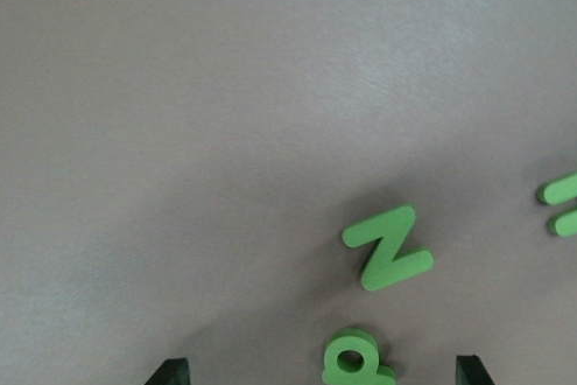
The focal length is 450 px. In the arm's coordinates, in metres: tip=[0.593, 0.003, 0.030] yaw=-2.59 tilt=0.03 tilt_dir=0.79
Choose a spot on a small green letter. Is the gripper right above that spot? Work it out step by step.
Small green letter: at (365, 375)
Going straight down, the gripper lands at: (330, 324)
Offset right in the picture: about 0.015 m
Offset up in the picture: about -0.020 m
Picture right, in the arm's axes = (cos(yaw), sin(yaw)) = (cos(-2.59), sin(-2.59)) = (-0.852, -0.524)
Picture up, in the arm's axes = (-sin(yaw), cos(yaw)) = (0.524, -0.852)
Move = offset right * picture right + offset up * picture up = 0.015 * (-0.852, -0.524) + (-0.020) * (0.524, -0.852) = (-0.023, 0.009) m
Target = tip + move = (0.593, 0.003) + (-0.023, 0.009) = (0.570, 0.012) m
Distance to move = sqrt((-0.023)^2 + 0.009^2) = 0.025 m
Lined up (within 0.02 m)? 0.025 >= 0.02, so no
